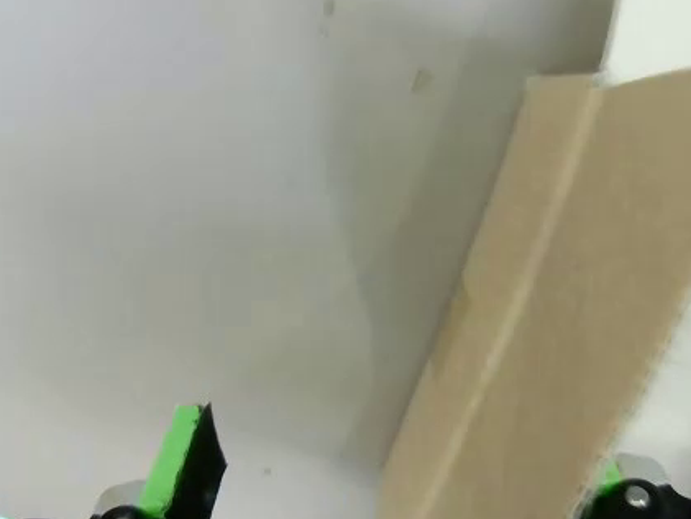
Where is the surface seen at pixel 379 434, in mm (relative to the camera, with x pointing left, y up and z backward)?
(-21, -104, -343)

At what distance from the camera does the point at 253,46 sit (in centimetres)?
28.2

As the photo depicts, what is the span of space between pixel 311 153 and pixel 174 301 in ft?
0.372

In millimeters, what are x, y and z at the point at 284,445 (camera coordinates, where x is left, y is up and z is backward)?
(36, -113, -349)

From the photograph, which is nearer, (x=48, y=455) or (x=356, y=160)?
(x=356, y=160)

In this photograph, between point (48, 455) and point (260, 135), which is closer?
point (260, 135)

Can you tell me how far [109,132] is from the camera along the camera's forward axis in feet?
0.978

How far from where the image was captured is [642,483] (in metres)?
0.098

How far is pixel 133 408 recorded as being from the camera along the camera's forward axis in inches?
13.65

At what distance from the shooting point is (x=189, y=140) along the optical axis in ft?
0.977

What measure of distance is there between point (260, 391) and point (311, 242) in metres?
0.096

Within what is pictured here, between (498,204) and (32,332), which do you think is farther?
(32,332)

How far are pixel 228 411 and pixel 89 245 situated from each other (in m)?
0.127

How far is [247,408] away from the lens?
0.342 metres

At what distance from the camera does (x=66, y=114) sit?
0.296 m

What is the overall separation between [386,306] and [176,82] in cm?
16.2

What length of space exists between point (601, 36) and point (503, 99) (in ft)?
0.208

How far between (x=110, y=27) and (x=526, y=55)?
216mm

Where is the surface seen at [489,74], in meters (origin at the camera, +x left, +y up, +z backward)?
(-0.072, 0.091, -0.281)

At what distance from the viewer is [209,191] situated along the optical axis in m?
0.305

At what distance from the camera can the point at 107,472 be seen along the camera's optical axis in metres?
0.363
